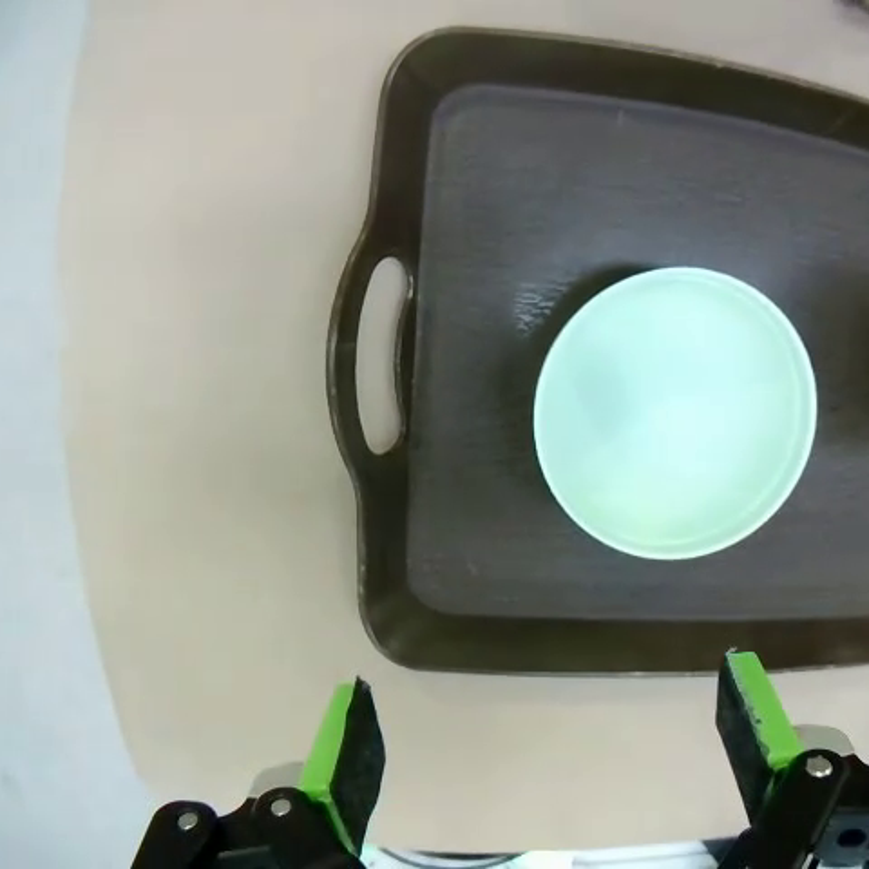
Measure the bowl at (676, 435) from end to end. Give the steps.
Physical span: about 13.2 cm
Opposite edges: (675, 268), (675, 560)
Apparent span = 560 - 268 = 292 px
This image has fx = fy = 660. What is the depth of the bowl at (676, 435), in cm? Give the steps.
Distance from the camera = focal length * physical span / apparent span = 660 * 13.2 / 292 = 29.8 cm
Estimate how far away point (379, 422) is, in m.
0.297
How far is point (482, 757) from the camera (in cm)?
35.3
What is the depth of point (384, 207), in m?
0.273
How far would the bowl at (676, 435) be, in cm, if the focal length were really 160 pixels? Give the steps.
Distance from the camera = focal length * physical span / apparent span = 160 * 13.2 / 292 = 7.2 cm
